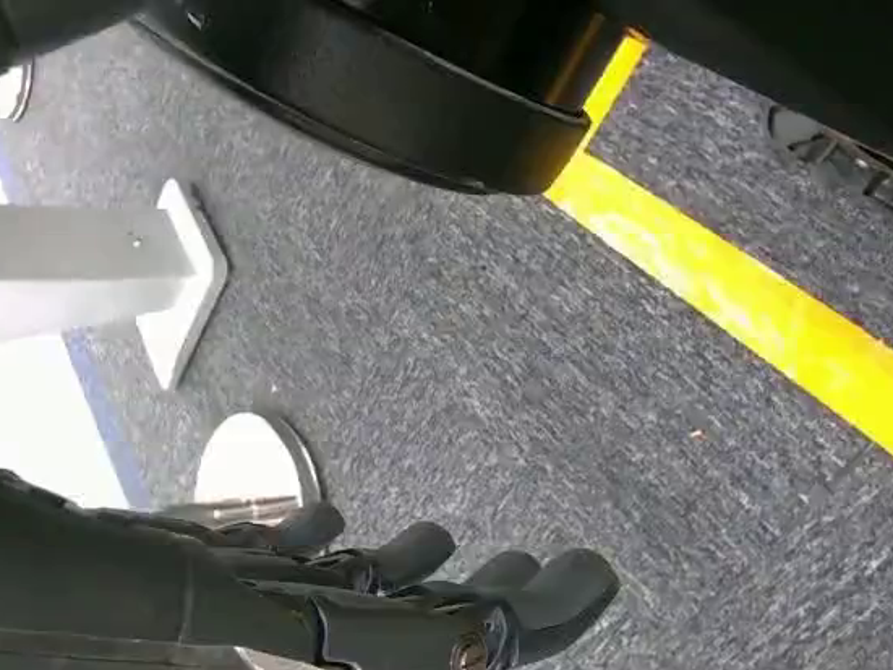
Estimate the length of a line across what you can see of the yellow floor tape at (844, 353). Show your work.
Physical size ≈ 5.5 cm
Opposite edges: (814, 395), (862, 330)
Size in pixels = sqrt((862 - 814)^2 + (395 - 330)^2) = 81 px
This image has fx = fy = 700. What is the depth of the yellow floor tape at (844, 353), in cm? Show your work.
Distance from the camera = focal length * physical size / size in pixels = 700 * 5.5 / 81 = 47.5 cm
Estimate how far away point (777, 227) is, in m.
0.522
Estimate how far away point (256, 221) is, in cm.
102.4
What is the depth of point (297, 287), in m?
0.959
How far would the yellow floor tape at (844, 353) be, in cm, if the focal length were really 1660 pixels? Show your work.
Distance from the camera = focal length * physical size / size in pixels = 1660 * 5.5 / 81 = 112.7 cm
